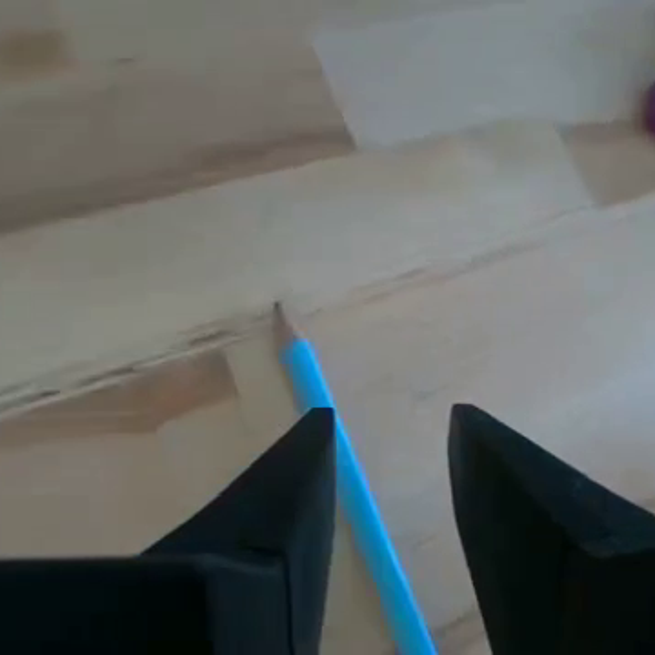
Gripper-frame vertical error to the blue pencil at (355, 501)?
down 3.3cm

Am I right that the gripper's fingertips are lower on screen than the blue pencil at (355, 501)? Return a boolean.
false

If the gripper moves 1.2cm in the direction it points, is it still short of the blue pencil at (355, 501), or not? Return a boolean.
true

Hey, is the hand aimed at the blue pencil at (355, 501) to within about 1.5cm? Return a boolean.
false

